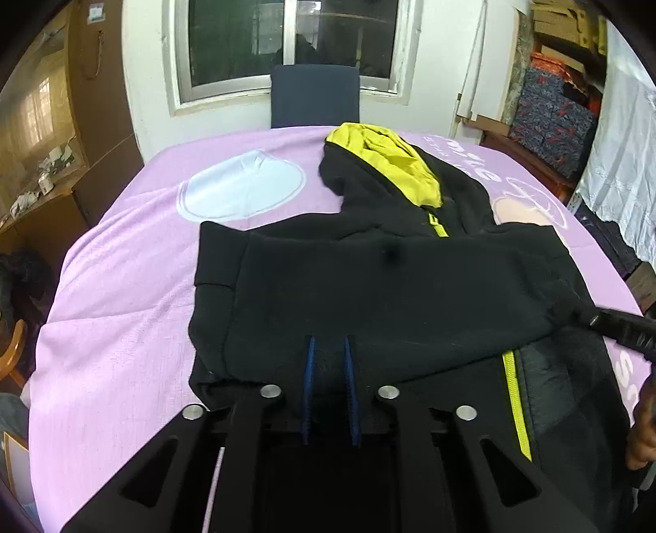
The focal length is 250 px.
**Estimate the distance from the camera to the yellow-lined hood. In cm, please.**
About 32.0 cm from the camera.

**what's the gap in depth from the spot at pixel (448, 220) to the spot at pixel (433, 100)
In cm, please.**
About 74.6 cm further away.

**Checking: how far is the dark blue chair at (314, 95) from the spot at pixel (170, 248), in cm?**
That's roughly 98.5 cm.

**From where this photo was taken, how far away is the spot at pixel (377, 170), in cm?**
28.6 cm.

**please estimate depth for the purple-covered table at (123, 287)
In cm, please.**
Maybe 18.2 cm.

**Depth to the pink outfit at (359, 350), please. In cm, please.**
I can't find the pink outfit in this picture.

